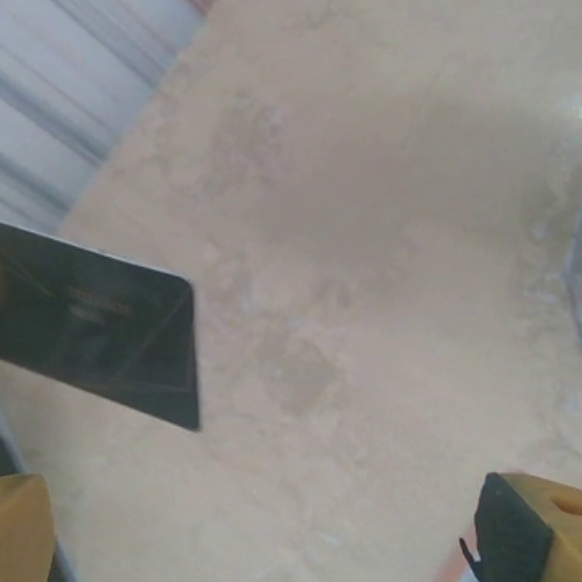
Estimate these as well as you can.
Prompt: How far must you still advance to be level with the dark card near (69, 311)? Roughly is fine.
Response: 2in

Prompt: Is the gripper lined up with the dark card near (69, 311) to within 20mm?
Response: no

